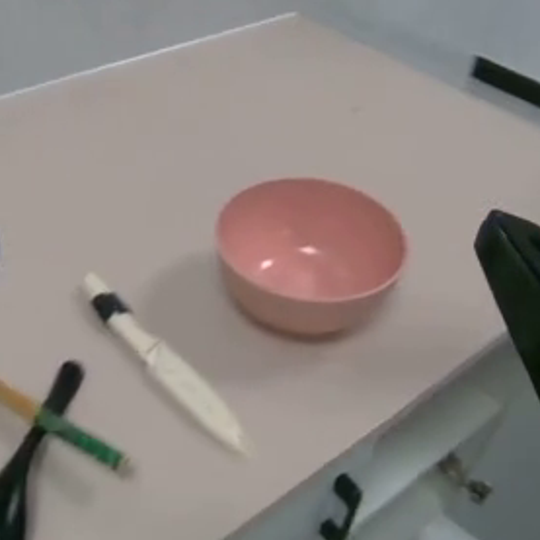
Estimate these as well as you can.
- Quick one: is the pink bowl at 308,236 under 280 millimeters wide?
- yes
- Checking: how far is the pink bowl at 308,236 from my camera right now (mm)? Tell me briefly.
- Looks like 550 millimeters.
